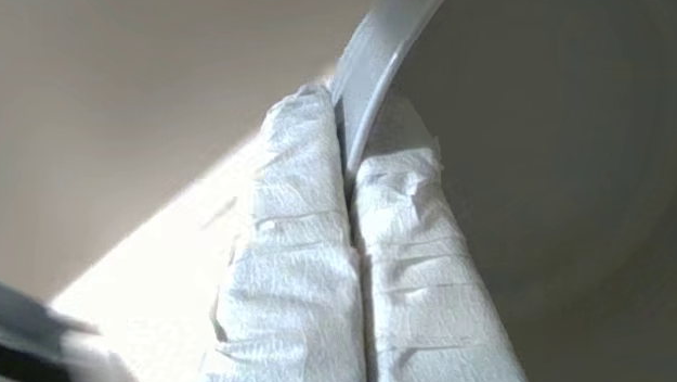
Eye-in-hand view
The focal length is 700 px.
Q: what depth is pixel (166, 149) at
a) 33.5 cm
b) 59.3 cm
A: b
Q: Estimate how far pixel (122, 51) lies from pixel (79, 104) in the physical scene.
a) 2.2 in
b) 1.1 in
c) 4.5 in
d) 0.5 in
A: a
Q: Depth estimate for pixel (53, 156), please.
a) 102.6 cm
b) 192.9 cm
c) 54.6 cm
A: c
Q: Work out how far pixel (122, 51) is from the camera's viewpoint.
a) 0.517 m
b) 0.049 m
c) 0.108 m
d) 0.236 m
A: a
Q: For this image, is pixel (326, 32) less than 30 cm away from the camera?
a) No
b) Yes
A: a
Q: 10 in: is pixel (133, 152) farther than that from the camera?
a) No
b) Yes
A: b
